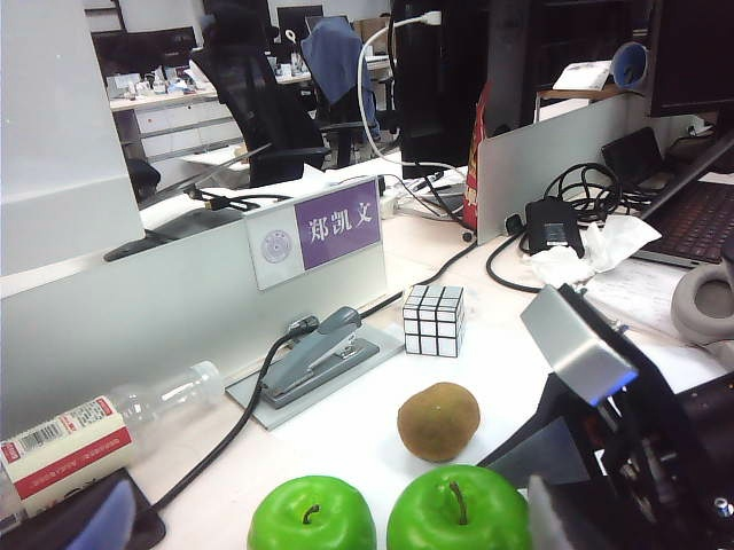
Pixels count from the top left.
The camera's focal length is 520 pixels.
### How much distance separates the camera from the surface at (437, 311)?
Approximately 0.540m.

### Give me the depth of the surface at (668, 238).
Approximately 0.719m.

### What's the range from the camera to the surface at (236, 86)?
Estimated at 1.924m.

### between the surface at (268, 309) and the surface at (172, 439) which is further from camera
The surface at (268, 309) is deeper.

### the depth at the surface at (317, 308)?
I'd estimate 0.619m.

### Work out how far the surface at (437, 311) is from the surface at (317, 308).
It comes to 0.156m.

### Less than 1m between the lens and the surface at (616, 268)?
yes

